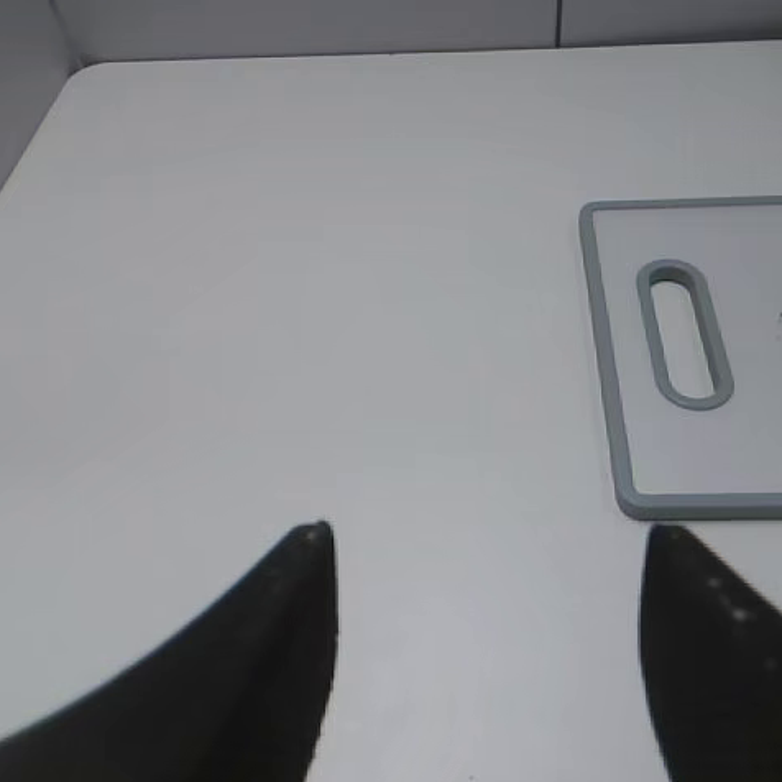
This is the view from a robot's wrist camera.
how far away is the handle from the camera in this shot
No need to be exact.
From where the picture was taken, the handle is about 19 in away.

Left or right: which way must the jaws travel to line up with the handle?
To center on the handle, the arm must translate right.

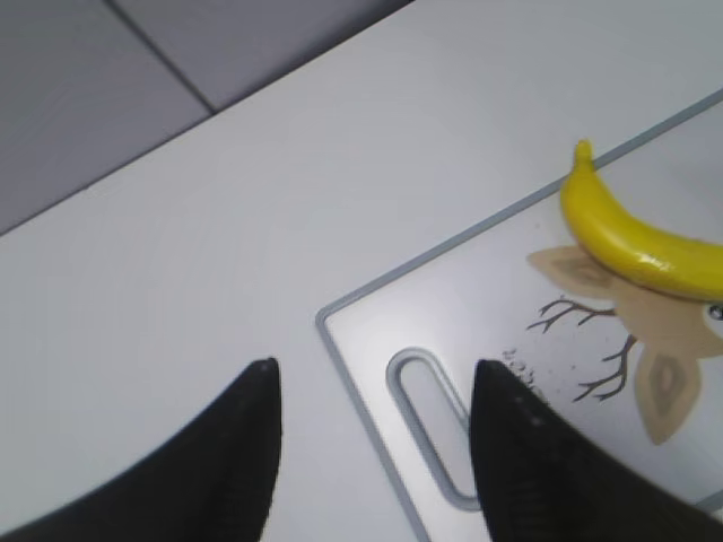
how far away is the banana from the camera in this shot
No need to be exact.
From where the picture was taken, the banana is about 13 in away.

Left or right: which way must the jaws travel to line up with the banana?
To center on the banana, the arm must translate right.

